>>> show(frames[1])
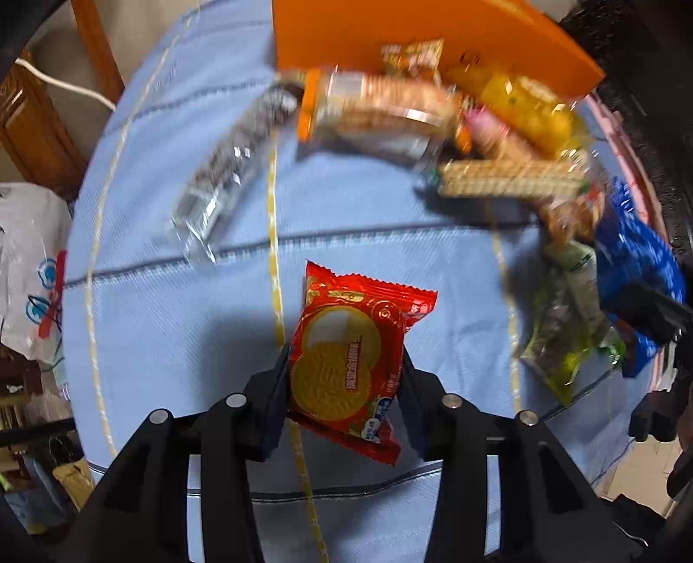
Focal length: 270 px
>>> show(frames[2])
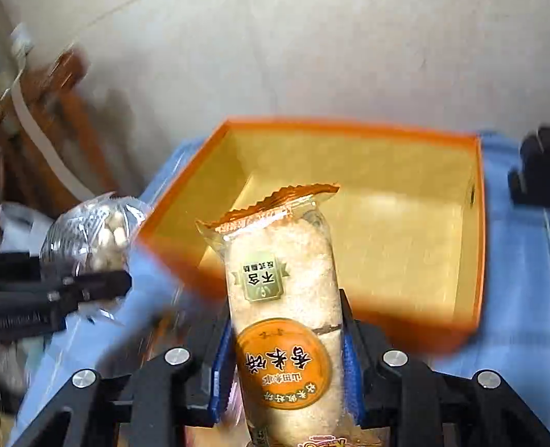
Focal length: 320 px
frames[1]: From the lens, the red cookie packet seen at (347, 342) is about 4 inches away.
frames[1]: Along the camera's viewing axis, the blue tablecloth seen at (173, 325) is 6 inches out.
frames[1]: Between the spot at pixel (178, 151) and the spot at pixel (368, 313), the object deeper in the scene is the spot at pixel (178, 151).
